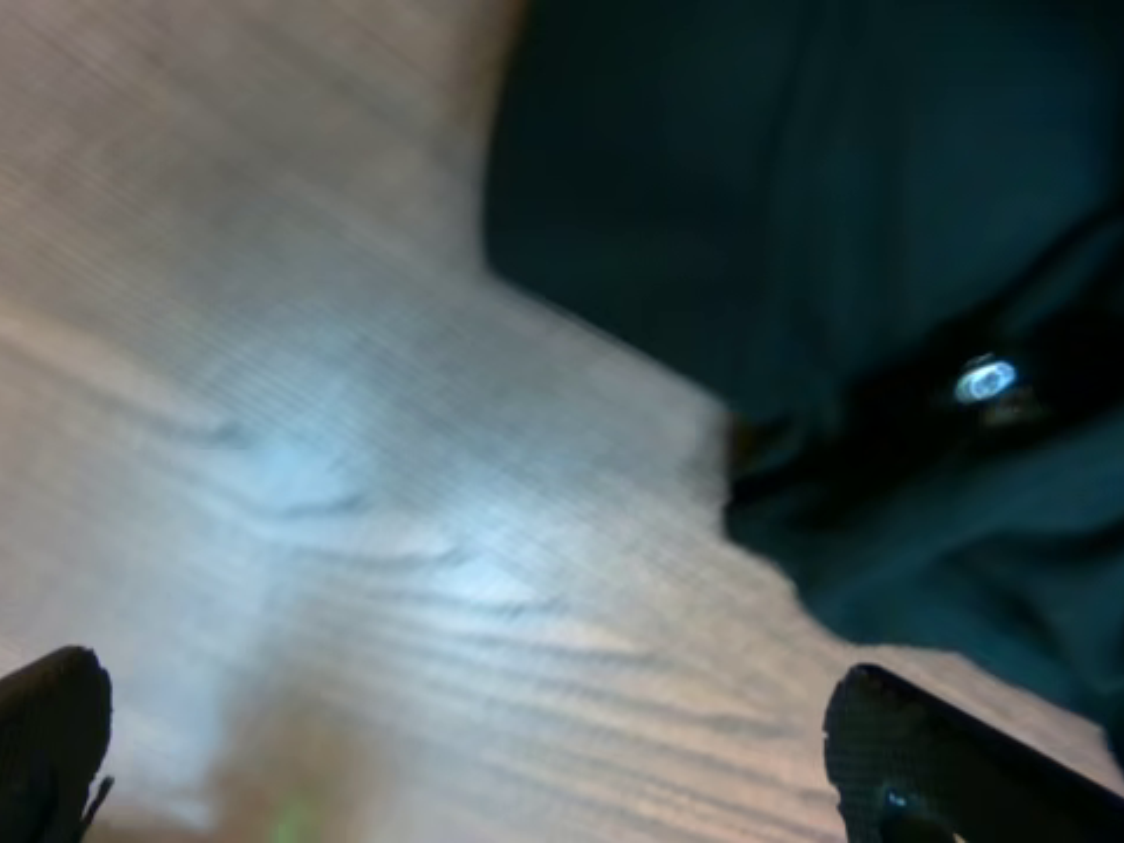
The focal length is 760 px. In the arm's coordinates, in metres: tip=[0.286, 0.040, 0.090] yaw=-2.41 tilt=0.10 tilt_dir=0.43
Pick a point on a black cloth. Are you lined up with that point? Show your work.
Black cloth: at (869, 195)
Spot straight below the gripper: (510, 392)
Error right in the image ~ 0.072 m
Error up in the image ~ 0.049 m
Image right, in the arm's axes = (cos(yaw), sin(yaw)) = (cos(-2.41), sin(-2.41)) = (-0.744, -0.668)
Image up, in the arm's axes = (-sin(yaw), cos(yaw)) = (0.668, -0.744)
Move = error right * image right + error up * image up = 0.072 * (-0.744, -0.668) + 0.049 * (0.668, -0.744) = (-0.021, -0.085) m
Goal = tip + move = (0.286, 0.040) + (-0.021, -0.085) = (0.265, -0.045) m
Distance to move = sqrt((-0.021)**2 + (-0.085)**2) = 0.088 m
Lined up (within 0.02 m)? 0.088 >= 0.02, so no
